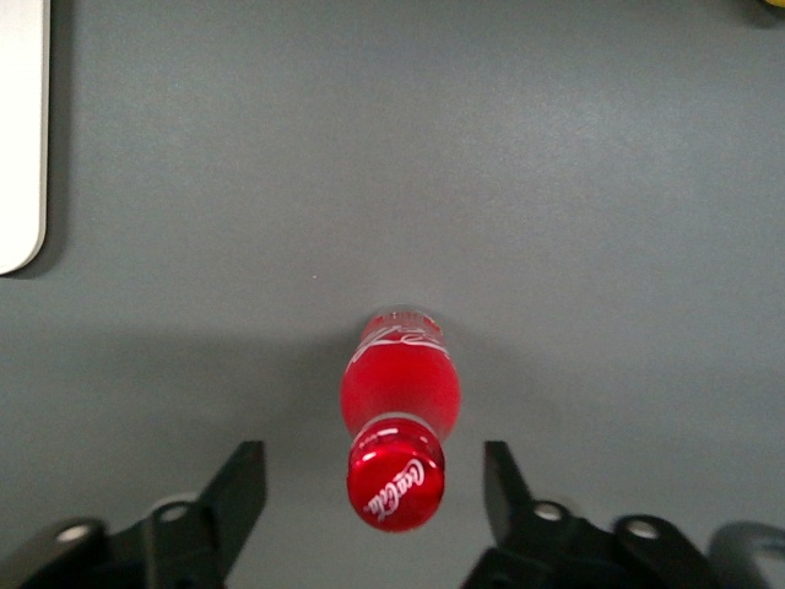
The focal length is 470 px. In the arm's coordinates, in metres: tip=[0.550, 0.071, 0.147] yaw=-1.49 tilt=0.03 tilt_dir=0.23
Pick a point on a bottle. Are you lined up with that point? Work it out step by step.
Bottle: pixel (395, 406)
Going straight down, the gripper lands at: (368, 457)
Error right in the image ~ 0.008 m
Error up in the image ~ 0.013 m
Image right, in the arm's axes = (cos(yaw), sin(yaw)) = (cos(-1.49), sin(-1.49)) = (0.081, -0.997)
Image up, in the arm's axes = (-sin(yaw), cos(yaw)) = (0.997, 0.081)
Move = error right * image right + error up * image up = 0.008 * (0.081, -0.997) + 0.013 * (0.997, 0.081) = (0.014, -0.007) m
New position = tip + move = (0.550, 0.071) + (0.014, -0.007) = (0.564, 0.064) m
Length of the move = sqrt(0.014**2 + (-0.007)**2) = 0.016 m
Lined up (within 0.02 m)? 0.016 < 0.02, so yes
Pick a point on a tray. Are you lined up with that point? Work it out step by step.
Tray: pixel (19, 136)
Going straight down, the gripper lands at: (368, 457)
Error right in the image ~ -0.228 m
Error up in the image ~ 0.144 m
Image right, in the arm's axes = (cos(yaw), sin(yaw)) = (cos(-1.49), sin(-1.49)) = (0.081, -0.997)
Image up, in the arm's axes = (-sin(yaw), cos(yaw)) = (0.997, 0.081)
Move = error right * image right + error up * image up = -0.228 * (0.081, -0.997) + 0.144 * (0.997, 0.081) = (0.125, 0.239) m
New position = tip + move = (0.550, 0.071) + (0.125, 0.239) = (0.675, 0.310) m
Length of the move = sqrt(0.125**2 + 0.239**2) = 0.270 m
Lined up (within 0.02 m)? 0.270 >= 0.02, so no
